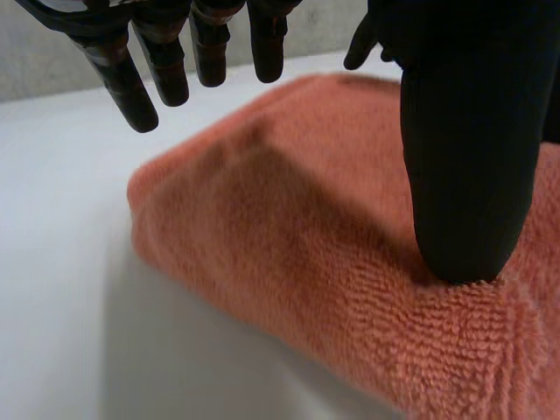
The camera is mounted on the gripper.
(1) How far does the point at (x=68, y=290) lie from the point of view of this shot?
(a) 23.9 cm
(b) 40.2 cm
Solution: (a) 23.9 cm
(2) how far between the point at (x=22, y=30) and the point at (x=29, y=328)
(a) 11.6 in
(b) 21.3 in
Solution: (b) 21.3 in
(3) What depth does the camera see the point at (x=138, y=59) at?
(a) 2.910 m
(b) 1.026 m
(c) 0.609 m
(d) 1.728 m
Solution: (c) 0.609 m
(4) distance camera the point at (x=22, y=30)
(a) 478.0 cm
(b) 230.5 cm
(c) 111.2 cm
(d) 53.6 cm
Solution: (d) 53.6 cm
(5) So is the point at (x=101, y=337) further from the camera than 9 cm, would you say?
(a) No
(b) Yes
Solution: (b) Yes
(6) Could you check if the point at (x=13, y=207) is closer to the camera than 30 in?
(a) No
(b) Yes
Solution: (b) Yes
